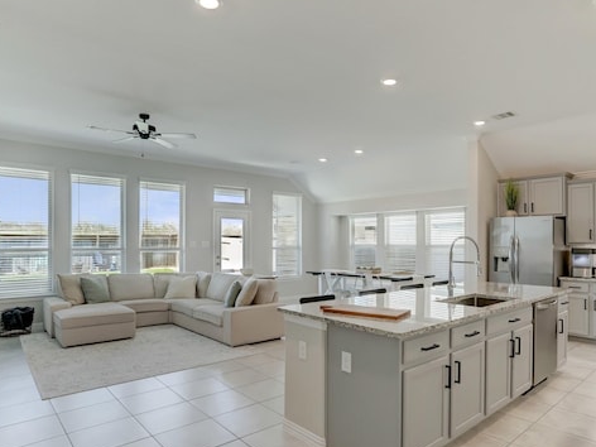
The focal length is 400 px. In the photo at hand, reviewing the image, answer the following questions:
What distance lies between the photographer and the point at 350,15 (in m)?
2.74

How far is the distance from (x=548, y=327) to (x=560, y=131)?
2.85m

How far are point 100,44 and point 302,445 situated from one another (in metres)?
3.36

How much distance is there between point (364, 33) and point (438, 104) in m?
1.81

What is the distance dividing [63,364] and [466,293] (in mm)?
4352

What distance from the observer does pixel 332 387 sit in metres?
2.57

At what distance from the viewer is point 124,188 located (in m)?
7.48

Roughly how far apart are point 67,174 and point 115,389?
4407 mm

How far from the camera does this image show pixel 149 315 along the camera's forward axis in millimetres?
6684

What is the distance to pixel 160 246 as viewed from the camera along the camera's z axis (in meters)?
7.86

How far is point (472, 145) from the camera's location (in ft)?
19.0

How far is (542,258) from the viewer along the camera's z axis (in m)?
5.31

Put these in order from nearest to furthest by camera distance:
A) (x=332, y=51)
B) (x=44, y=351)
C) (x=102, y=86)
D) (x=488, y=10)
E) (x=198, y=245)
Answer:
1. (x=488, y=10)
2. (x=332, y=51)
3. (x=102, y=86)
4. (x=44, y=351)
5. (x=198, y=245)

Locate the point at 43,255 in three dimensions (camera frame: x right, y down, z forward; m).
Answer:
(-4.00, 0.52, 6.75)

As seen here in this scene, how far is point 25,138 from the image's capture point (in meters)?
6.56

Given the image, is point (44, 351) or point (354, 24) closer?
point (354, 24)

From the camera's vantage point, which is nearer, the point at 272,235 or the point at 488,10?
the point at 488,10

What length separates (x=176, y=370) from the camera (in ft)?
14.4

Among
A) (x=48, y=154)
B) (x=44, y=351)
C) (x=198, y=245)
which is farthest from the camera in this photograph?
(x=198, y=245)

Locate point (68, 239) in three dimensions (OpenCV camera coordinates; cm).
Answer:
(-371, 27, 692)

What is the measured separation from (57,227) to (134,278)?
140 cm

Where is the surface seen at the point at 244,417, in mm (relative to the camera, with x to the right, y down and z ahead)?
(-415, 1533, 3167)

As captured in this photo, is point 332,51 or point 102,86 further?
point 102,86
